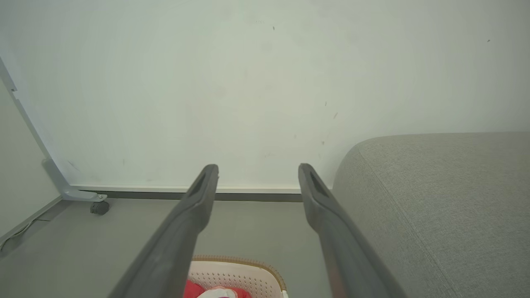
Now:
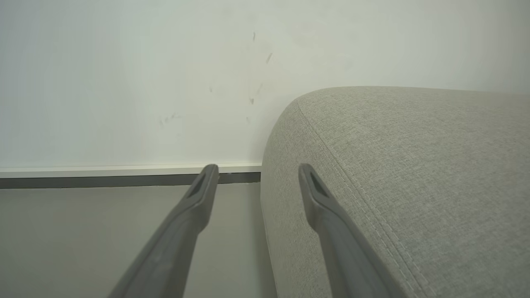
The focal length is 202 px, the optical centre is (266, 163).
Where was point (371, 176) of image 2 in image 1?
[398, 190]
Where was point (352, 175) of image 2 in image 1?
[389, 189]
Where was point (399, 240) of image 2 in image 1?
[407, 214]
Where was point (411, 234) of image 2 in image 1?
[412, 212]
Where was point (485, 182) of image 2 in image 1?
[452, 191]
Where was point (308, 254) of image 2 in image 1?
[368, 228]
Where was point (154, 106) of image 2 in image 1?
[261, 149]
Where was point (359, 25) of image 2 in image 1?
[400, 90]
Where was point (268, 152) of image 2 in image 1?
[338, 178]
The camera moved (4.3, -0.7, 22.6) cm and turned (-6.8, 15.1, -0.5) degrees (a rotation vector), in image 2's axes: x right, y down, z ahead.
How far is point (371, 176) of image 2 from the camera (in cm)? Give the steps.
Same point in image 1: (398, 190)
Lens distortion: small
Corrected for the turn = (398, 190) rotated by (6.8, -15.1, 0.5) degrees = (331, 165)
Shift in x = 331 − 371 = -40 px
Pixels from centre = 331 − 266 = 65 px
Depth = (focal length × move right − pixels from centre × move ahead) / shift = (202 × 4.3 − 65 × 22.6) / (-40) = (868.6 − 1469) / (-40) = -600.4 / (-40) = 15.0 cm
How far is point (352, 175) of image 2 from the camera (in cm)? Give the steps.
Same point in image 1: (389, 189)
Lens distortion: small
Corrected for the turn = (389, 189) rotated by (6.8, -15.1, 0.5) degrees = (324, 164)
Shift in x = 324 − 352 = -28 px
Pixels from centre = 324 − 266 = 58 px
Depth = (focal length × move right − pixels from centre × move ahead) / shift = (202 × 4.3 − 58 × 22.6) / (-28) = (868.6 − 1310.8) / (-28) = -442.2 / (-28) = 15.8 cm
